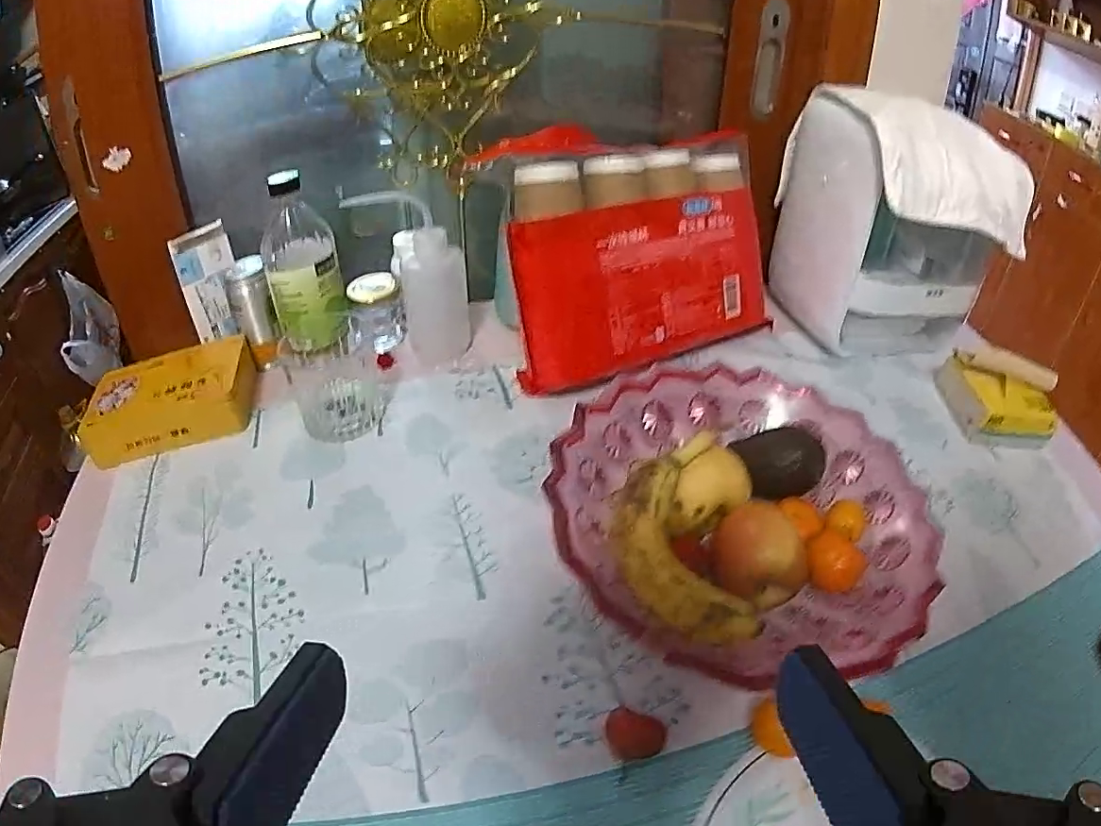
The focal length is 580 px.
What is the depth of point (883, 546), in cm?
36.6
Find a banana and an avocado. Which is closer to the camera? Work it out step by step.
Banana: pixel (664, 584), depth ~ 31.4 cm
Avocado: pixel (785, 461), depth ~ 39.2 cm
Comparison: 31.4 < 39.2
Closer to the camera: banana
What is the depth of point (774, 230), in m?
0.631
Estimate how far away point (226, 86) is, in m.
0.401
